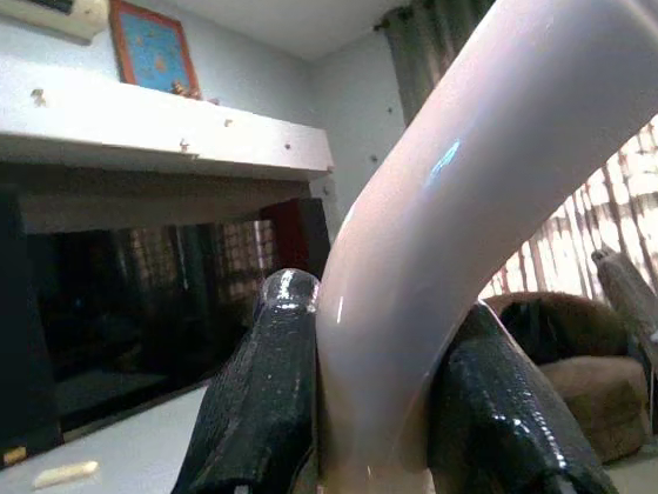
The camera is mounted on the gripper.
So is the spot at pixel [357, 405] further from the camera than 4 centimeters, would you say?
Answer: Yes.
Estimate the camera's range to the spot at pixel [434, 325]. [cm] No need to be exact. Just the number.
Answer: 6
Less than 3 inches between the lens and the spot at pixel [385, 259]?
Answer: Yes.
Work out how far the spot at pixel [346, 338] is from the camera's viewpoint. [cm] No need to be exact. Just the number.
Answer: 7
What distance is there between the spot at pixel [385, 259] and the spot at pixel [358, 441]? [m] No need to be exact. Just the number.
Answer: 0.03
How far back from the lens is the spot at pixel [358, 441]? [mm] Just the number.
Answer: 70
